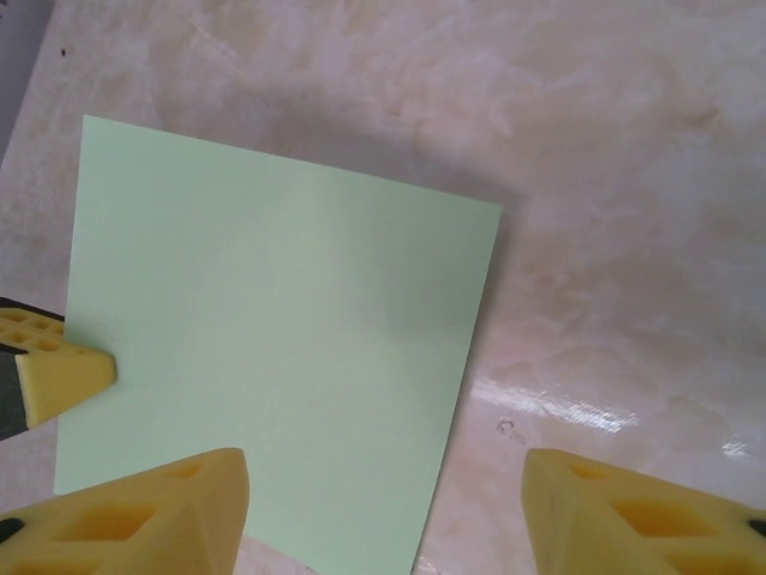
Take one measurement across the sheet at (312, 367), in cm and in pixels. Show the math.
Physical span ≈ 18.5 cm
Opposite edges: (66, 312), (456, 400)
Apparent span = √((456 − 66)² + (400 − 312)²) = 400 px
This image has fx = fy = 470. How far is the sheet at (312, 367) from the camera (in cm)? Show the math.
Distance = focal length × physical span ÷ apparent span = 470 × 18.5 ÷ 400 = 21.7 cm
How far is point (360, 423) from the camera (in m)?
0.205
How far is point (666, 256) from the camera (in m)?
0.188
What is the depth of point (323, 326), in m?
0.197
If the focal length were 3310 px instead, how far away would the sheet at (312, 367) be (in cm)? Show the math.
Distance = focal length × physical span ÷ apparent span = 3310 × 18.5 ÷ 400 = 153.1 cm
